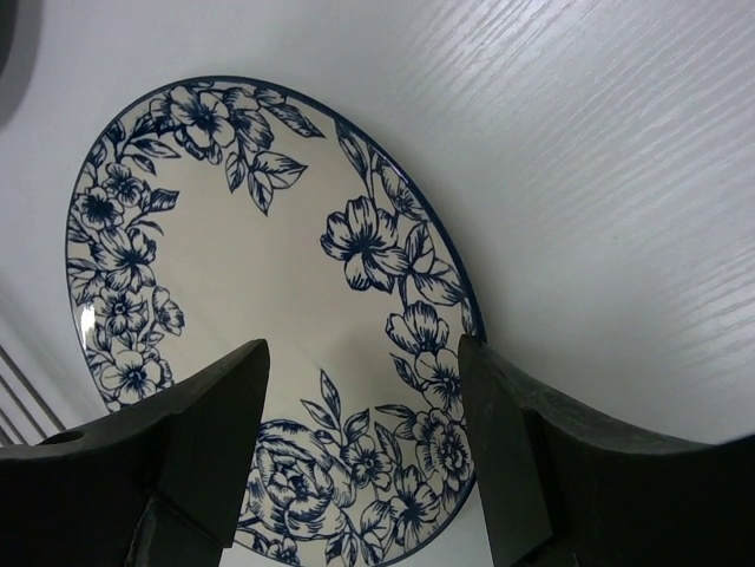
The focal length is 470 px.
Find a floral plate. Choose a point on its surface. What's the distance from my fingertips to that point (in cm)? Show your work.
Where the fingertips would meet: at (363, 347), depth ≈ 14.9 cm
Floral plate: at (237, 215), depth ≈ 19.8 cm
Ahead = object depth - fingertip depth = 19.8 - 14.9 = 4.9 cm
Right of the fingertips ≈ -5.5 cm
Down from the fingertips ≈ -5.0 cm
Distance = √(ahead² + right² + down²) = √(4.9² + (-5.5)² + (-5.0)²) = 8.9 cm
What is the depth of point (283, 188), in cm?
18.3
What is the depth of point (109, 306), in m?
0.24
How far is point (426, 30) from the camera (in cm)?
14.9
